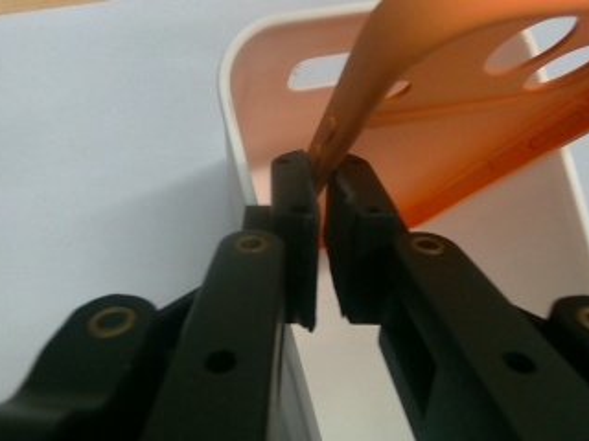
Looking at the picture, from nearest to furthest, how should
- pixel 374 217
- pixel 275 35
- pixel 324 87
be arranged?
1. pixel 374 217
2. pixel 275 35
3. pixel 324 87

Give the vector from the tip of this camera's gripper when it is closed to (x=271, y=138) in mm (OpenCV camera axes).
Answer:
(-14, -32, 72)

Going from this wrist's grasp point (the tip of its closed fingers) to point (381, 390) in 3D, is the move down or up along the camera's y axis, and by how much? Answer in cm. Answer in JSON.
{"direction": "down", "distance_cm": 8.5}

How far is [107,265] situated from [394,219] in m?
0.14

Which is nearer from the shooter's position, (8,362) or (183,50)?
(8,362)

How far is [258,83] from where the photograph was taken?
133 millimetres

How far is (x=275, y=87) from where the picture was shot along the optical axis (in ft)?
0.46

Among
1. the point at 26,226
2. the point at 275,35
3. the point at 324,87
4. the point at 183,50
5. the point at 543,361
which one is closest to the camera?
the point at 543,361

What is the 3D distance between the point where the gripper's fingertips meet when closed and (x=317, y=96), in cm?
6.5

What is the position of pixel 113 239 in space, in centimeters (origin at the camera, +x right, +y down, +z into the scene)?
(-8.1, 0.9, 17.8)

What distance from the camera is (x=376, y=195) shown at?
0.09m

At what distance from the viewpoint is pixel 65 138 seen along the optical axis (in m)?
0.18

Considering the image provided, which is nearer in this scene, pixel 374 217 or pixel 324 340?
pixel 374 217

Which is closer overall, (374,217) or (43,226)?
(374,217)

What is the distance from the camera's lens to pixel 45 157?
177mm

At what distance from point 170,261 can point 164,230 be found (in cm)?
1.5

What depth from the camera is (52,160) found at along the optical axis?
17.7 cm

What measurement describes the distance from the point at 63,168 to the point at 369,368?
169 mm

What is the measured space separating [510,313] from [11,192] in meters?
0.19

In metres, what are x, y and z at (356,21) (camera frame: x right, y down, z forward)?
(0.017, -0.055, 0.110)

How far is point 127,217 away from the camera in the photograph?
18.0 cm

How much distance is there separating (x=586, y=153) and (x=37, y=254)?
0.29 m

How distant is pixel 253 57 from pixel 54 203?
120 millimetres

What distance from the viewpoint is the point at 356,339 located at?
190 millimetres

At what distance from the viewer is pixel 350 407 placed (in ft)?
0.61

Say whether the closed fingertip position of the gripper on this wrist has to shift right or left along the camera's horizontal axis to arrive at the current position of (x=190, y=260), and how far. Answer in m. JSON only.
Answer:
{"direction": "left", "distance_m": 0.051}

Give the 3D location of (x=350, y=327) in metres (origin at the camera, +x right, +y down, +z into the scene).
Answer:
(0.027, 0.051, 0.190)
